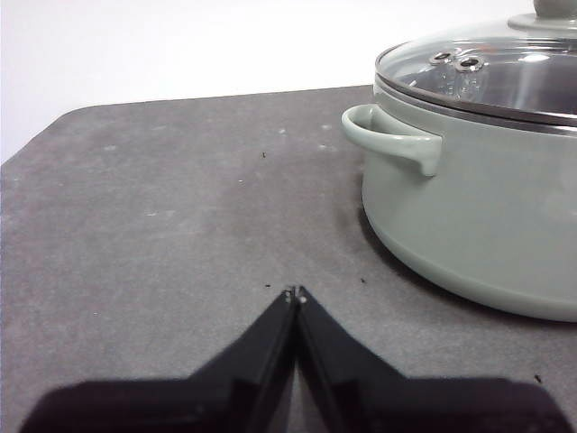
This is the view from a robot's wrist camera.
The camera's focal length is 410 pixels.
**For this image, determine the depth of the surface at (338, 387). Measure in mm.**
The camera sees the surface at (338, 387) at a depth of 69 millimetres.

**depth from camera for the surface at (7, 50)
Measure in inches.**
The distance from the camera to the surface at (7, 50) is 26.6 inches.

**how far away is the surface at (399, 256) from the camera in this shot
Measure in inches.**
Along the camera's viewing axis, the surface at (399, 256) is 11.9 inches out.

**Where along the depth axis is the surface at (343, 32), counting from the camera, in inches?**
Measured from the camera, the surface at (343, 32) is 28.3 inches away.

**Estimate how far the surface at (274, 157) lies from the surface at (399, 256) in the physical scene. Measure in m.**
A string stretched from the surface at (399, 256) to the surface at (274, 157) would measure 0.251 metres.

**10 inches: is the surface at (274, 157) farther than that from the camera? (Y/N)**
Y.

